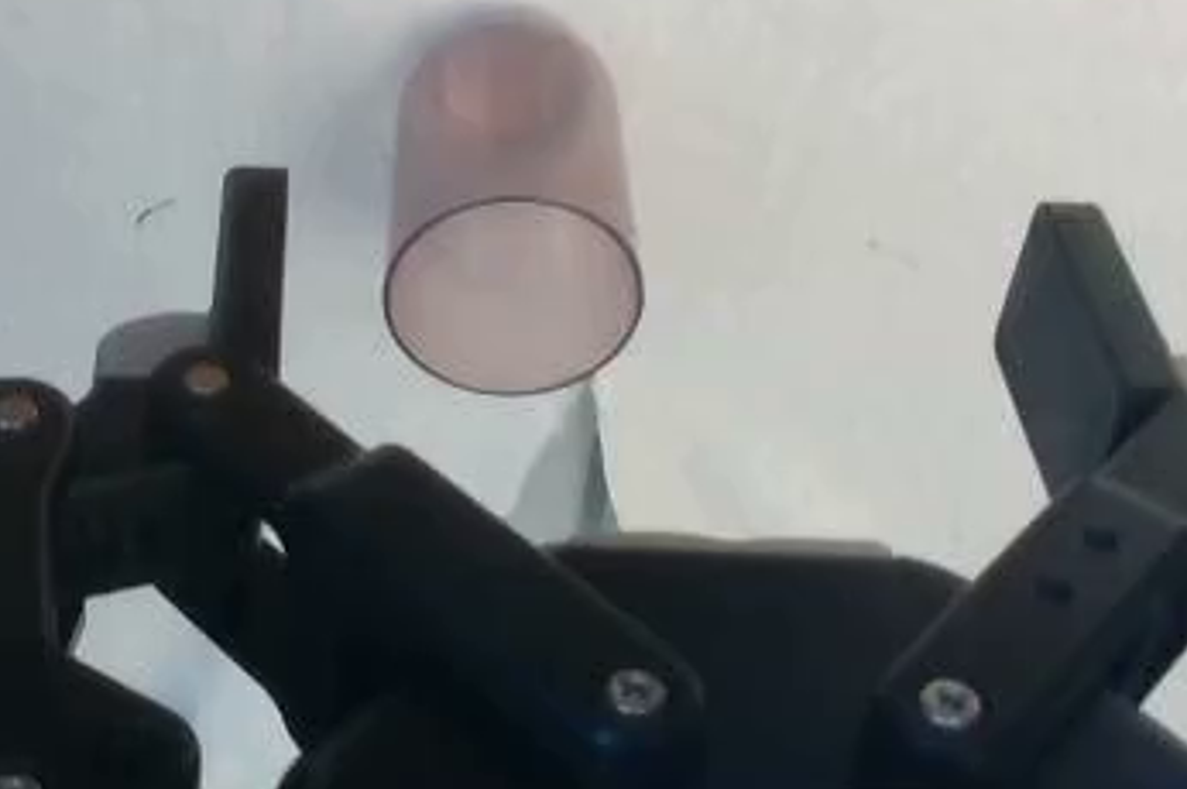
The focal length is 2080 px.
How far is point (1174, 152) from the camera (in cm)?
61.2
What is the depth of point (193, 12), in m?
0.596
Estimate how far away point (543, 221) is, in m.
0.536
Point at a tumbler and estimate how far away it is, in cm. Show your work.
Position in the image: (509, 204)
Edge pixels: (392, 204), (629, 204)
Apparent size = 629 - 392 = 237 px
Real size ~ 6.2 cm
Distance from the camera = focal length * real size / apparent size = 2080 * 6.2 / 237 = 54.4 cm
